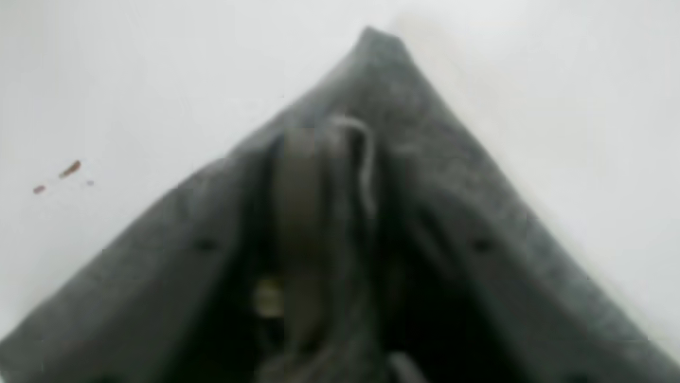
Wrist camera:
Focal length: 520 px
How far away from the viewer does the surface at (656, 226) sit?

0.175 m.

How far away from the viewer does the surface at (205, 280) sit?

0.076 m.

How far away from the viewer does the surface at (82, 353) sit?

0.064 m.

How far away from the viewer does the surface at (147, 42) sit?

0.228 m.

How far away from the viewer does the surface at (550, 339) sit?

0.064 m.

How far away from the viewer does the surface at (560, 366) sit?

0.060 m.

